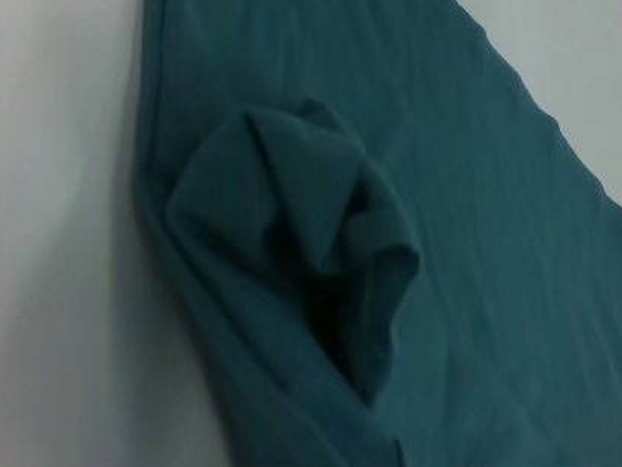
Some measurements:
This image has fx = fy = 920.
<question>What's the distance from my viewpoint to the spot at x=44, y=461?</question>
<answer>19.7 centimetres.</answer>
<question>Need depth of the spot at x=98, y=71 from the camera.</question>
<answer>25.0 centimetres.</answer>
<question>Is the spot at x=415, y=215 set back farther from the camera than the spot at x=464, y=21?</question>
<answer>Nope.</answer>
